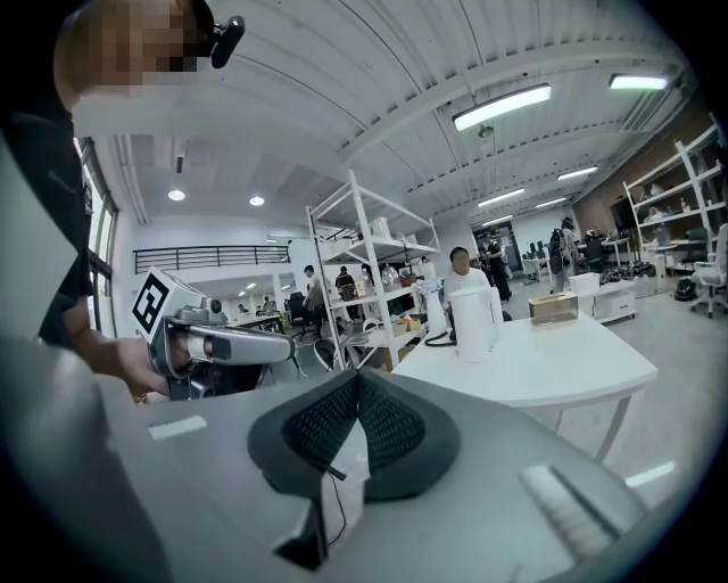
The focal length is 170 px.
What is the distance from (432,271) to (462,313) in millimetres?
1695

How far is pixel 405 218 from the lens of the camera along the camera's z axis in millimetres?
2051

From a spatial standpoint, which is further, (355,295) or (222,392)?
(355,295)

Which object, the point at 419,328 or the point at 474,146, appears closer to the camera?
the point at 419,328

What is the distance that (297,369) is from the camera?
2027 mm

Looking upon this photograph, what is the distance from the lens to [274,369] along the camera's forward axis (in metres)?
2.126

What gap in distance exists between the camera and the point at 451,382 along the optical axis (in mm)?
453

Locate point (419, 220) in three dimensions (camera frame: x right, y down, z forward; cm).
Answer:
(79.3, -89.0, 222.6)

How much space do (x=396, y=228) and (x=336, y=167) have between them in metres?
1.169

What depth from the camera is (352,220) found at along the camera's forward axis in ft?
5.954

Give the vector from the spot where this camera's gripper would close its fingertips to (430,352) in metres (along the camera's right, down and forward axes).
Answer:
(0.309, 0.242, 0.591)

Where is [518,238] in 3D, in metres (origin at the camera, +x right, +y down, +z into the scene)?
(4.952, -1.469, 4.246)

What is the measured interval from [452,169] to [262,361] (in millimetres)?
3824

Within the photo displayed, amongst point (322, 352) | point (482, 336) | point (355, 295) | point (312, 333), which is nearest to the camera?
point (482, 336)

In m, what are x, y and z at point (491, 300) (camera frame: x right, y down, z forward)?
(0.388, 0.045, 0.440)

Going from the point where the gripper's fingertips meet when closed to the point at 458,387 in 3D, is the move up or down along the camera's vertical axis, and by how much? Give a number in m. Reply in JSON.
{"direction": "down", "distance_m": 0.243}

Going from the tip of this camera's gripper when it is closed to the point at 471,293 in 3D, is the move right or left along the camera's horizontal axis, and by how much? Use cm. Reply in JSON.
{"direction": "right", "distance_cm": 36.3}

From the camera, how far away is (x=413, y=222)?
2.289m

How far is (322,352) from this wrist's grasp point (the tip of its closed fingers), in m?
1.923

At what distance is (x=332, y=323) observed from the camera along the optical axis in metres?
1.499

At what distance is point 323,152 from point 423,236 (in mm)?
4609

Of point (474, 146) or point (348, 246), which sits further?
point (474, 146)

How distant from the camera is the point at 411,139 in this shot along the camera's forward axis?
1878 mm

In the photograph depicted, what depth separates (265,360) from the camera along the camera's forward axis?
0.146 metres

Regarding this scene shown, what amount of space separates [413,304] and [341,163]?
8.717ft

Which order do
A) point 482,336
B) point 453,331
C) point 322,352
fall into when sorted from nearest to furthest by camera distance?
point 482,336
point 453,331
point 322,352

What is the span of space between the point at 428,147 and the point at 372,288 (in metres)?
2.352
